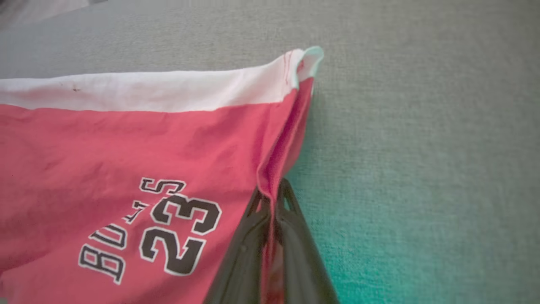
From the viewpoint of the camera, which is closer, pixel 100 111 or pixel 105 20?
pixel 100 111

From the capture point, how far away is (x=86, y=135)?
0.16 meters

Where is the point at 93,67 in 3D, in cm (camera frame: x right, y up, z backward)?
(-18.0, 10.3, -20.4)

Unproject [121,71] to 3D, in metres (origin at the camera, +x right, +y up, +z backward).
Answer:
(-0.142, 0.093, -0.193)

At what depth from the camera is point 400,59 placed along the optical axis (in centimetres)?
15.3

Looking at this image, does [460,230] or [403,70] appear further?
[403,70]

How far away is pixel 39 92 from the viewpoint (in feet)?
0.58

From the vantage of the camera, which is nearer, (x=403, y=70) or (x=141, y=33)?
(x=403, y=70)

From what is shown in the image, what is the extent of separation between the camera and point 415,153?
125 mm

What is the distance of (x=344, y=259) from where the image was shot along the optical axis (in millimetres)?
111

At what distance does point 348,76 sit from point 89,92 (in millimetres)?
209

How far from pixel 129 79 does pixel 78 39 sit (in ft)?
0.55

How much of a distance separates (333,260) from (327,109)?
0.315 ft

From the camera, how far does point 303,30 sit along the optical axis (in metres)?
0.18

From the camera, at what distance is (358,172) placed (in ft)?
0.41

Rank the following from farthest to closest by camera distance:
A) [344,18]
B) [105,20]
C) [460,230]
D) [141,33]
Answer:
1. [105,20]
2. [141,33]
3. [344,18]
4. [460,230]

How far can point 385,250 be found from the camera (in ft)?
0.36

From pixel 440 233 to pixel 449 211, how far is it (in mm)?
14

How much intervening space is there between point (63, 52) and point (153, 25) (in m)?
0.12

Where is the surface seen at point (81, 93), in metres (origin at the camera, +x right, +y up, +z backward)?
(-0.159, 0.063, -0.168)

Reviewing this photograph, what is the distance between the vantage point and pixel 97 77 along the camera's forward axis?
172 mm

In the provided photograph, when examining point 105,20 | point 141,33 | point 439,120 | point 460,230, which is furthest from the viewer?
point 105,20

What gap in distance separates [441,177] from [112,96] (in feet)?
0.79
